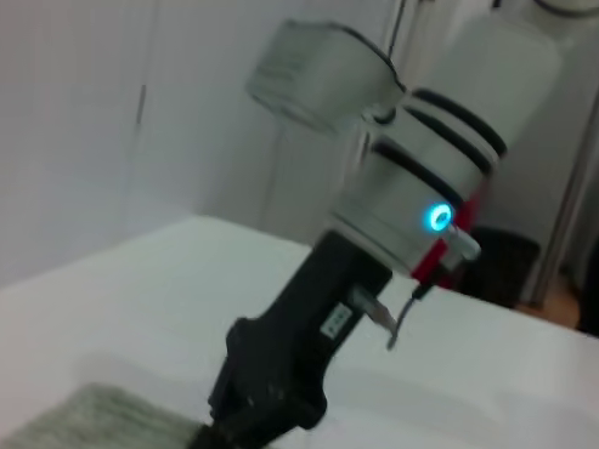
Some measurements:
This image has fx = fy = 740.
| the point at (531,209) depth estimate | 2931 mm |
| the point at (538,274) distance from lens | 2995 mm |
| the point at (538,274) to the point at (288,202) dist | 2128 mm |
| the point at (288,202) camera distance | 1111 mm |
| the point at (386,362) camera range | 570 mm |
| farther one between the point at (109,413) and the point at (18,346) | the point at (18,346) |
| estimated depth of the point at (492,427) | 505 mm |
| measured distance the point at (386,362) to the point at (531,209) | 2509 mm |
